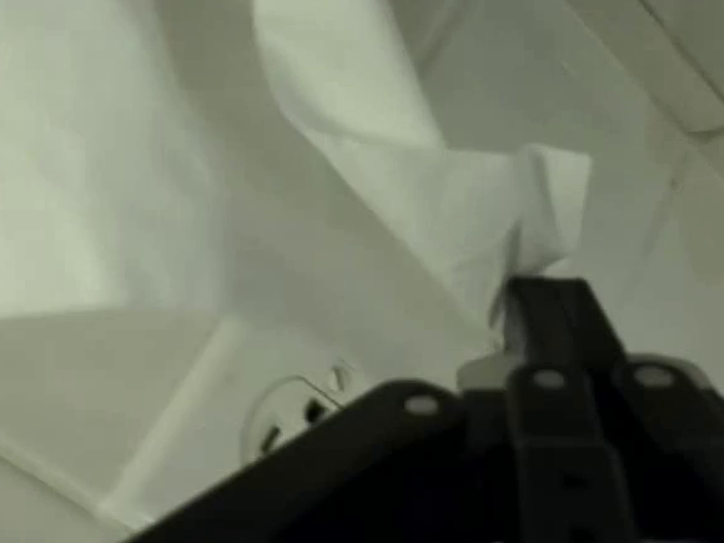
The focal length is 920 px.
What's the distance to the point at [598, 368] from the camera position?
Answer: 13.3 cm
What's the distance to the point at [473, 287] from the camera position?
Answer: 17.2 cm
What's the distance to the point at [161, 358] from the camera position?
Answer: 22.2 cm
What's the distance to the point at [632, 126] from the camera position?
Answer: 33.0 cm
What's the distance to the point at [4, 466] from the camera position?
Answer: 20.1 cm
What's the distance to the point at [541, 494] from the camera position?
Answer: 9.5 cm
